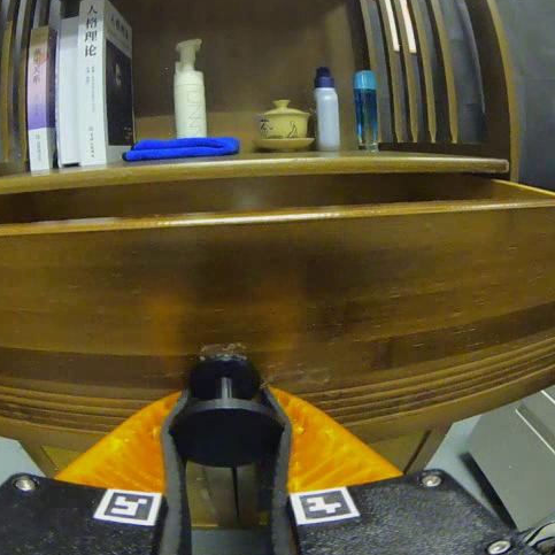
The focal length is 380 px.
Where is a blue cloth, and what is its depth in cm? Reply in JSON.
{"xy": [197, 146], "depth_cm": 45.3}
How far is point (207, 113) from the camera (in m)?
0.59
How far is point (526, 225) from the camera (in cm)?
12.5
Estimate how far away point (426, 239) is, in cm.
12.7
